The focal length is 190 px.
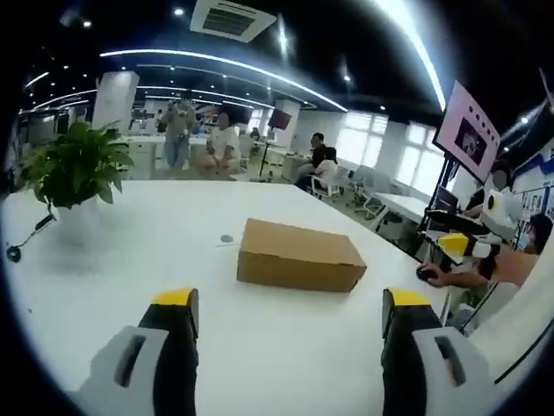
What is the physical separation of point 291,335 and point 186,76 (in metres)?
6.27

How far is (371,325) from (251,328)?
10.65 inches

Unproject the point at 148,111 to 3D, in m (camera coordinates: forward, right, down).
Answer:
(4.170, -4.047, -3.003)

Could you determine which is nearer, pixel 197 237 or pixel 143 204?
pixel 197 237

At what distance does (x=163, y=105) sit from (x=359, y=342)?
6.70 meters

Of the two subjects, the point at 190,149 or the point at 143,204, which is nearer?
the point at 143,204

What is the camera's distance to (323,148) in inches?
128.94

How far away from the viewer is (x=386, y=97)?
3282 mm

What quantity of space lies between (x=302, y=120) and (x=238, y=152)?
4.94 m

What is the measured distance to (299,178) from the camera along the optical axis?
3.38 m

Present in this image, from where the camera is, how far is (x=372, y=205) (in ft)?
7.93

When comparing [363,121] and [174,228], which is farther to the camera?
[363,121]

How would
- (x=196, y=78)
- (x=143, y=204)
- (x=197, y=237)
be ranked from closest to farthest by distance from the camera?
1. (x=197, y=237)
2. (x=143, y=204)
3. (x=196, y=78)

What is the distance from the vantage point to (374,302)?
394 millimetres

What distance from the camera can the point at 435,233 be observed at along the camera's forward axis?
66.2 cm

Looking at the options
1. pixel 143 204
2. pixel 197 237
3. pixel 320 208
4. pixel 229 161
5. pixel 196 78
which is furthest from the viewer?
pixel 196 78

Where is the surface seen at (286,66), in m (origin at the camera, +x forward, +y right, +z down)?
(3.142, 0.160, -3.045)

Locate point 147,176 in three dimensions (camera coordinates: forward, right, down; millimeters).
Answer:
(2478, -2148, -523)

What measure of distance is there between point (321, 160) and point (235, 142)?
160.6 centimetres

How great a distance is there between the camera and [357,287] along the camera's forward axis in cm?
45.0

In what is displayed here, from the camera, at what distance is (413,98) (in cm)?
270.1

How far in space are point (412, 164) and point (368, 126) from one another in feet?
5.79

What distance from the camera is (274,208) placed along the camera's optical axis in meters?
0.86
